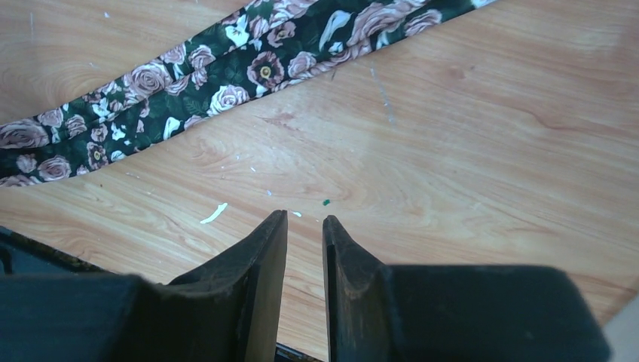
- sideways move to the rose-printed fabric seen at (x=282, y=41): Left by 14 mm.
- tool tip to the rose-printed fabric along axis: 105 mm.
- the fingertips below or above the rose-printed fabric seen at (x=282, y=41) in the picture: Below.
